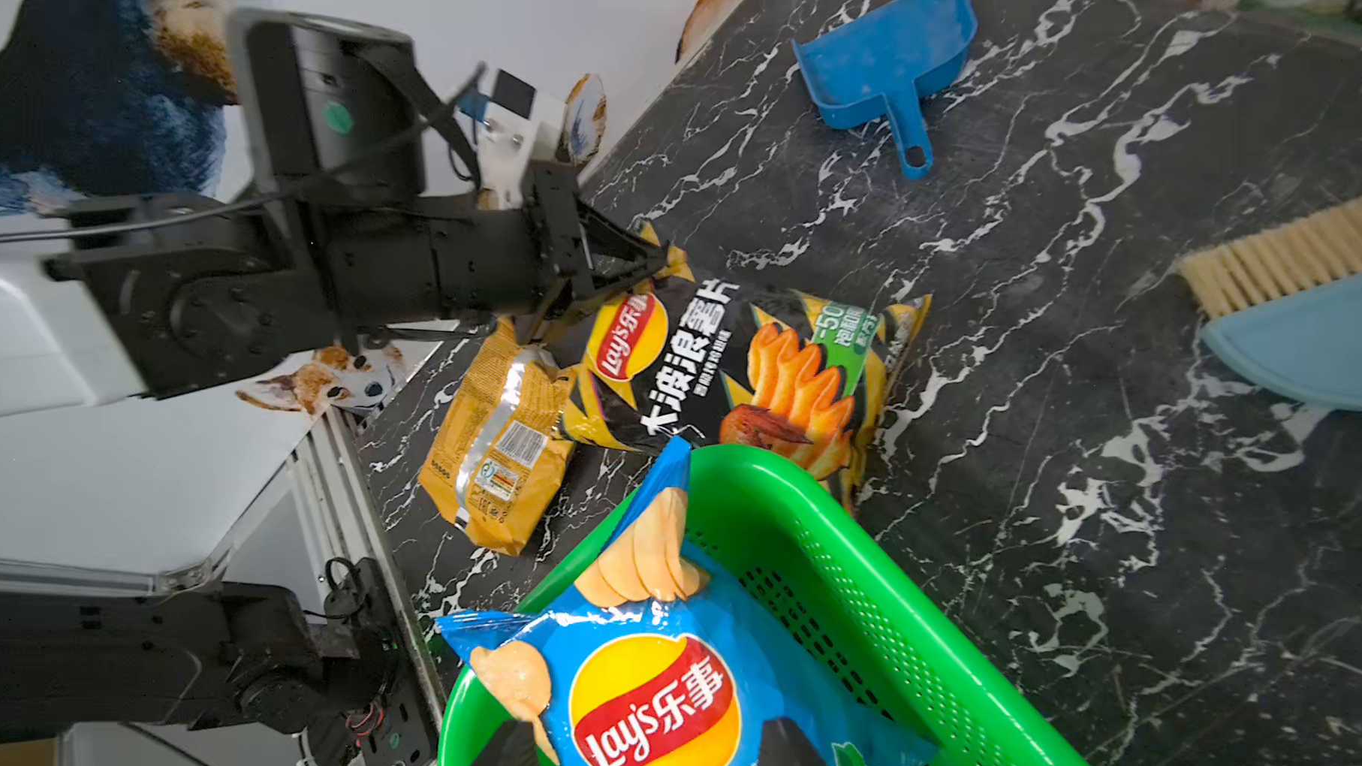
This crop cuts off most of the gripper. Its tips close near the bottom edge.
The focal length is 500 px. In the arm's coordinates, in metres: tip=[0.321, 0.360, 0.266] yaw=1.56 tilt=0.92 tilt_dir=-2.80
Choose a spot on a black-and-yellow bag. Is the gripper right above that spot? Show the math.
Black-and-yellow bag: at (727, 365)
Where the gripper would land: (821, 697)
Error right in the image ≈ -0.029 m
Error up in the image ≈ 0.184 m
Image right, in the arm's axes = (cos(yaw), sin(yaw)) = (cos(1.56), sin(1.56)) = (0.011, 1.000)
Image up, in the arm's axes = (-sin(yaw), cos(yaw)) = (-1.000, 0.011)
Move = error right · image right + error up · image up = -0.029 · (0.011, 1.000) + 0.184 · (-1.000, 0.011) = (-0.184, -0.027) m
Goal = tip + move = (0.321, 0.360) + (-0.184, -0.027) = (0.137, 0.333) m
Length of the move = √((-0.184)² + (-0.027)²) = 0.186 m
Lined up (within 0.02 m)? 0.186 ≥ 0.02, so no
